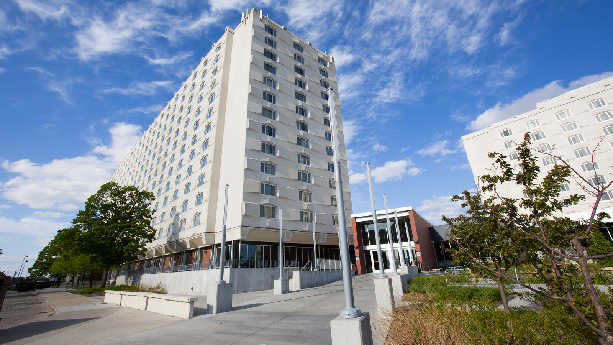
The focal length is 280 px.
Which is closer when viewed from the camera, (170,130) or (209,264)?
(209,264)

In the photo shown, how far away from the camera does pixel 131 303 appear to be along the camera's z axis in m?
17.8

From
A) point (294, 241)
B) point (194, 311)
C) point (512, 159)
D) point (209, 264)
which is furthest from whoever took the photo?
point (512, 159)

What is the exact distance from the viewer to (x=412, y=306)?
26.8 ft

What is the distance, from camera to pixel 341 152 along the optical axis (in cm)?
4422

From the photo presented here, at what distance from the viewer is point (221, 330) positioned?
9.61 meters

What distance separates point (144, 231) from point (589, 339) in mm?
43388

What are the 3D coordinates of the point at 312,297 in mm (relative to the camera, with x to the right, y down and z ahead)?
(330, 7425, 16328)

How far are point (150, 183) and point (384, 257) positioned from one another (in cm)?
4578

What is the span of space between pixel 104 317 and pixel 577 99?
216 ft

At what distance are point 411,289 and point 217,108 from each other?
32.8m

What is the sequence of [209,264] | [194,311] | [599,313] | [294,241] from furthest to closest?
[294,241]
[209,264]
[194,311]
[599,313]

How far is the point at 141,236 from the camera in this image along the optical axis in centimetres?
3806

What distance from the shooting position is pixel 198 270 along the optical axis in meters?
26.9

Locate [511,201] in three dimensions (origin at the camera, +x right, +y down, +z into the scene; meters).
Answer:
(6.03, 0.86, 8.09)

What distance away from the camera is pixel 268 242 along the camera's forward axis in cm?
3167

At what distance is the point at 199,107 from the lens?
1697 inches

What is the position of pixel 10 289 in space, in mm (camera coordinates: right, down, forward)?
(-71858, 28548, 66875)

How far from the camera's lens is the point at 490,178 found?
24.2ft

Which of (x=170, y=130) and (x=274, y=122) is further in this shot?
(x=170, y=130)

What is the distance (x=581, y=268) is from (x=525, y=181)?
2.59 meters

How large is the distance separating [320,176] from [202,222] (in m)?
16.3

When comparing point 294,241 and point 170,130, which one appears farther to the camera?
point 170,130
